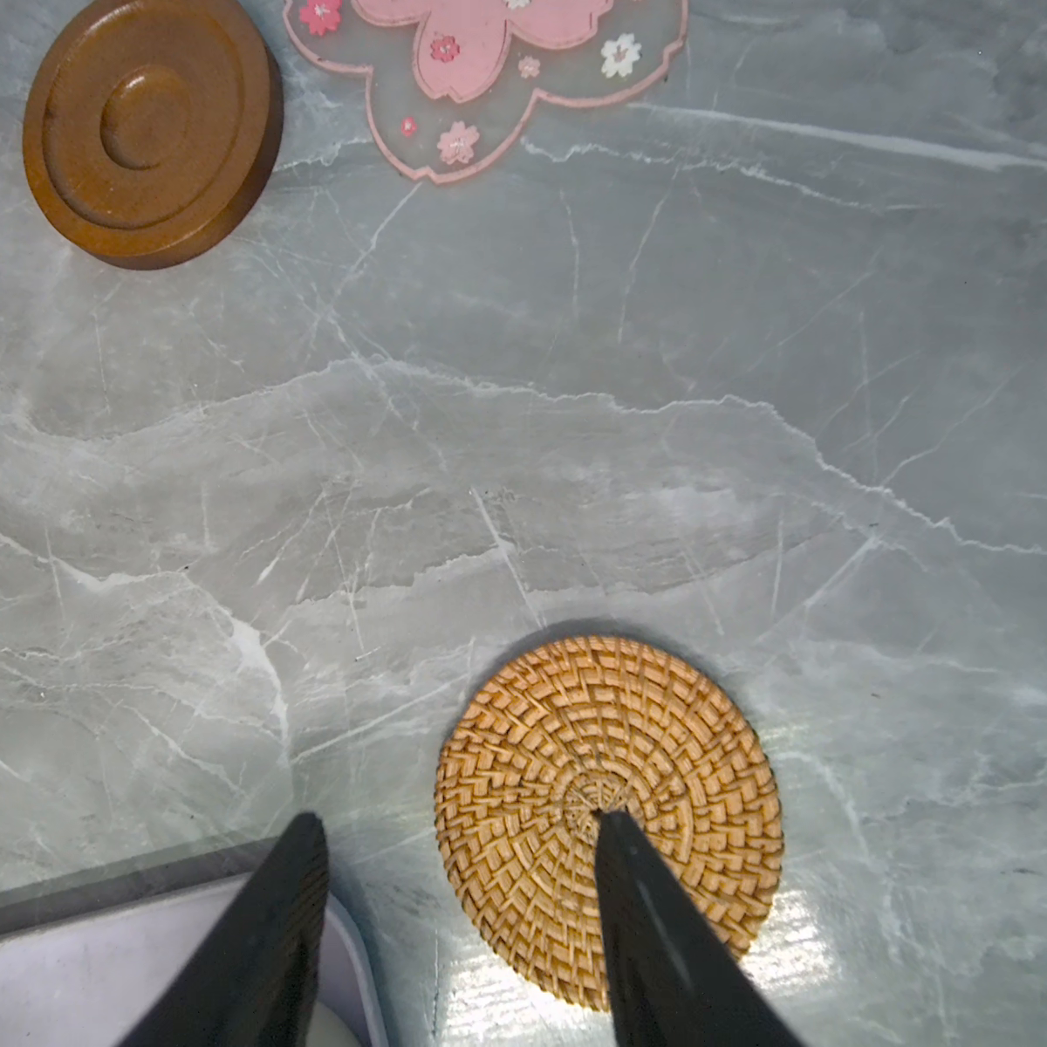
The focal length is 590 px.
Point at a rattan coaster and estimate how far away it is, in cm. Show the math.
Position in the image: (598, 725)
Edge pixels: (449, 878), (761, 752)
Span in the image = √((761 - 449)² + (878 - 752)²) = 336 px
Real span ≈ 10.8 cm
Depth = focal length × real span / span in the image = 590 × 10.8 / 336 = 19.0 cm
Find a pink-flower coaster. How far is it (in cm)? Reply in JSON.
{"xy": [459, 63], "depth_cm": 22.1}
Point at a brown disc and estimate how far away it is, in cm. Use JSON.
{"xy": [151, 140], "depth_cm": 23.7}
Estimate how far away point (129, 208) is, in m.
0.233
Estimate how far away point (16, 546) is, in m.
0.240
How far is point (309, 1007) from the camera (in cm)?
8.4
